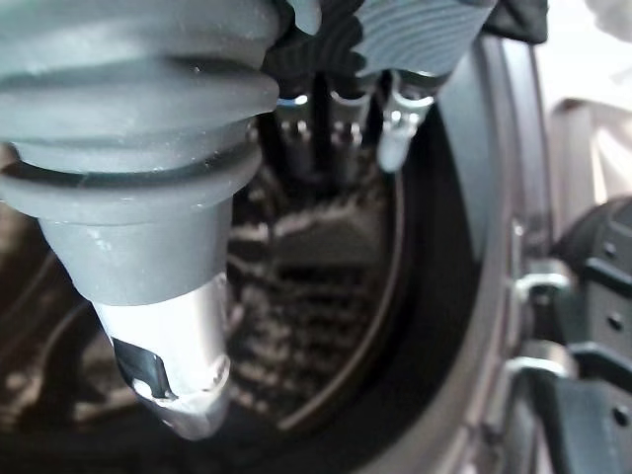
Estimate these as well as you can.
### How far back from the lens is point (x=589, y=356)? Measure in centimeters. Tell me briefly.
The camera sees point (x=589, y=356) at a depth of 11.3 centimeters.

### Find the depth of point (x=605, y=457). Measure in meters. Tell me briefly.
The z-distance from the camera to point (x=605, y=457) is 0.077 meters.

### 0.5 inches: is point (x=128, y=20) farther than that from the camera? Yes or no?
Yes

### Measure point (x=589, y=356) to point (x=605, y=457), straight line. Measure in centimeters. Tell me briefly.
The estimated distance from point (x=605, y=457) to point (x=589, y=356) is 4.7 centimeters.

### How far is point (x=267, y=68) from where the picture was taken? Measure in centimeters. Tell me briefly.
From the viewpoint of this photo, point (x=267, y=68) is 7.7 centimeters away.

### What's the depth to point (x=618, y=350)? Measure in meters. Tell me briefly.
In camera coordinates, point (x=618, y=350) has a depth of 0.112 meters.

